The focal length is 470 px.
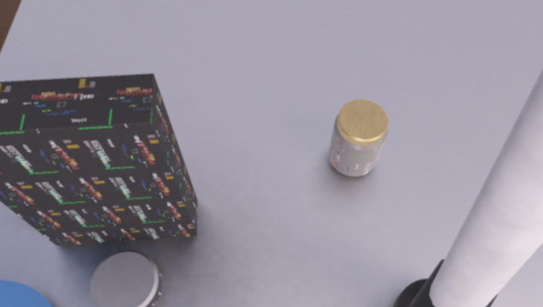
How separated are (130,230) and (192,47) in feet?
1.174

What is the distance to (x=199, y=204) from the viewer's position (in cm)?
68.5

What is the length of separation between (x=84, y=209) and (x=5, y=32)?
68.71 inches

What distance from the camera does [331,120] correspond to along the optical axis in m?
0.755

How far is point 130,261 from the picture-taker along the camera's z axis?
0.608 meters

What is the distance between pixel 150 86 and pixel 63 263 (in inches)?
13.61

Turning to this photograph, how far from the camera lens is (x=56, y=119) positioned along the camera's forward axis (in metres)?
0.412

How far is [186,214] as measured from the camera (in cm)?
59.3

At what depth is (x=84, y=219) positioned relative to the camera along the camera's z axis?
0.581 m

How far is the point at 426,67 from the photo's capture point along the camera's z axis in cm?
80.7

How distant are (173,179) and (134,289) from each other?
177 mm

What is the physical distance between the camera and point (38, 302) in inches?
23.75

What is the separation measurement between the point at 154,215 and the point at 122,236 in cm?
8.9

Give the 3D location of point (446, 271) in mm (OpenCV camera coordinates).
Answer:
(162, 109, 432)

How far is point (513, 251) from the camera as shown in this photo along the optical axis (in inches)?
13.08

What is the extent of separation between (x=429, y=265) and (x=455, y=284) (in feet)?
0.737

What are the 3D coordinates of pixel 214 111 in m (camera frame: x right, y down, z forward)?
(-0.093, -0.068, 0.764)

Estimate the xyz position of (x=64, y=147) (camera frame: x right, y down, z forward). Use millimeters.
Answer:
(-189, -6, 434)
